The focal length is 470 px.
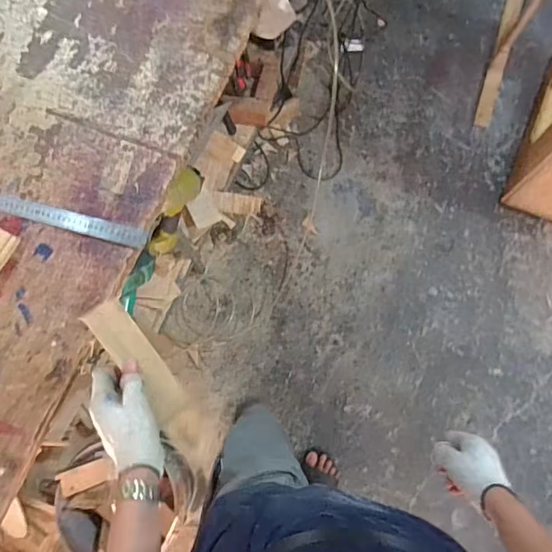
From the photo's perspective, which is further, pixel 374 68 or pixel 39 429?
pixel 374 68

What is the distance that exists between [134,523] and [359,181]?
1.293 meters

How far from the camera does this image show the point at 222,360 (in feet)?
4.707

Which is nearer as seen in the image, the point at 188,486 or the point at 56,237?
the point at 56,237

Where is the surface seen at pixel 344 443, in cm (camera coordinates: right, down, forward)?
(19.5, 48.6, 135.2)

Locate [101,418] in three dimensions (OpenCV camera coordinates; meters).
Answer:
(-0.211, 0.173, 0.549)

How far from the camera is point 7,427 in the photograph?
681 millimetres

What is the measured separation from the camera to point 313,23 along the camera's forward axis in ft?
5.194

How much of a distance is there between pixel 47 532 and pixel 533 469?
1.290m

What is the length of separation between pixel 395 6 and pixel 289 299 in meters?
1.114

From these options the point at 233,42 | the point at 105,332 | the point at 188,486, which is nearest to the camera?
the point at 105,332

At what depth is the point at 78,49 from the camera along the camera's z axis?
843mm

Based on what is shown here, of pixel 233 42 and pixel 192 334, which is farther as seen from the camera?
pixel 192 334

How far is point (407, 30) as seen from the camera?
1.705 meters

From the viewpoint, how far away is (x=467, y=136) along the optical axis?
1584 millimetres

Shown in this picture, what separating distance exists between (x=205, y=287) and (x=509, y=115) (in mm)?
1129

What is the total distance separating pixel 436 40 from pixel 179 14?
3.810 feet

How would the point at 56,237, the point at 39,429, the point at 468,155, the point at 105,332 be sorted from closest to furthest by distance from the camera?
the point at 105,332, the point at 39,429, the point at 56,237, the point at 468,155

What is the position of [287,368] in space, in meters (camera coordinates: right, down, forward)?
(0.032, 0.283, 1.417)

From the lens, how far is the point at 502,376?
1379mm

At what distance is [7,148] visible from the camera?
2.606 feet

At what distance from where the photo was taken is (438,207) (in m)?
1.532

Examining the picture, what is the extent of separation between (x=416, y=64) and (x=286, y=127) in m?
0.503
